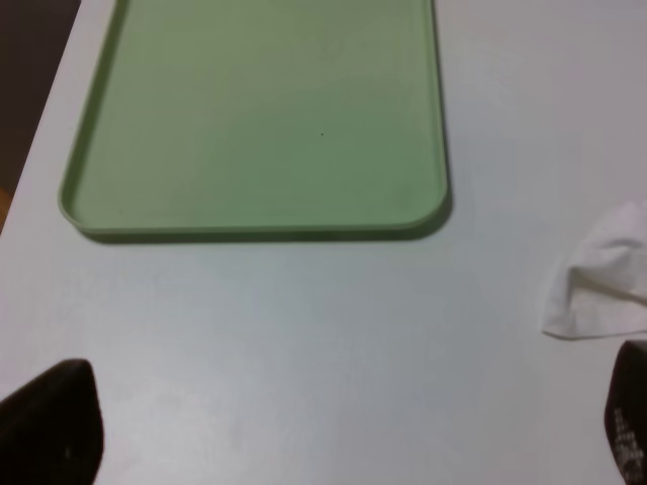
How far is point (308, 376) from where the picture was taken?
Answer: Roughly 336 mm
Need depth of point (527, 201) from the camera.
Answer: Roughly 381 mm
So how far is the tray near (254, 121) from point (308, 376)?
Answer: Roughly 181 mm
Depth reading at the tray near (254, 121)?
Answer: Roughly 418 mm
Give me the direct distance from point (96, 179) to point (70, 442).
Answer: Roughly 334 mm
